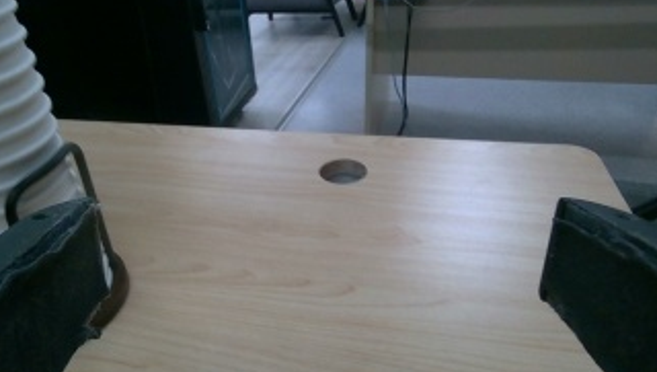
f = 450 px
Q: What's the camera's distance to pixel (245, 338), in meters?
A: I'd say 0.295 m.
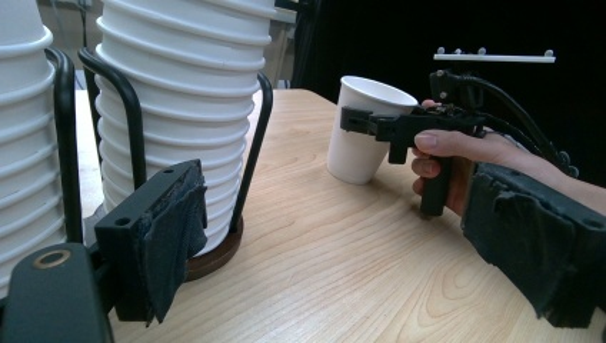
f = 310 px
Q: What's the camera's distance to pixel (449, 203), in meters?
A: I'd say 0.326 m.
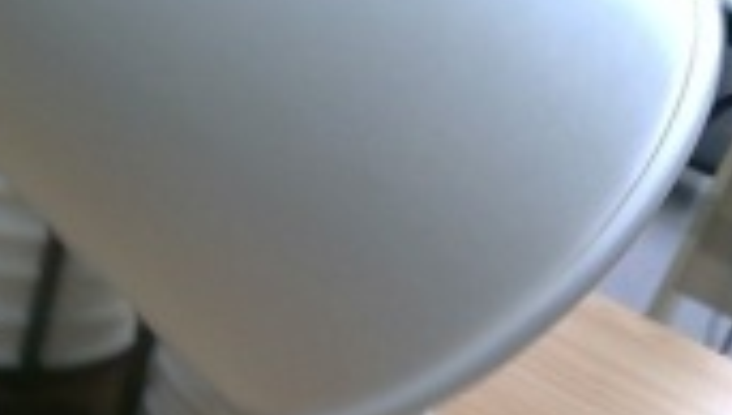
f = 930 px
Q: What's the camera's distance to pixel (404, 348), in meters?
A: I'd say 0.089 m.
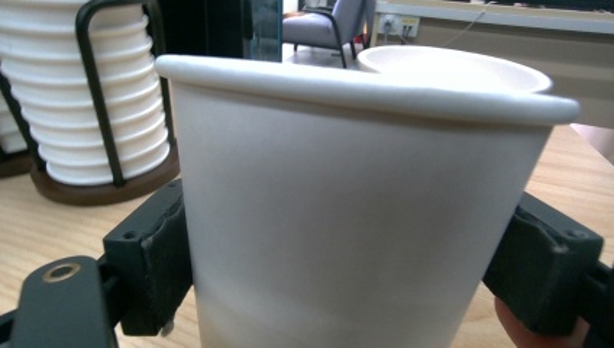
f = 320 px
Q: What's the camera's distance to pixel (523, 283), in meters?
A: I'd say 0.069 m.
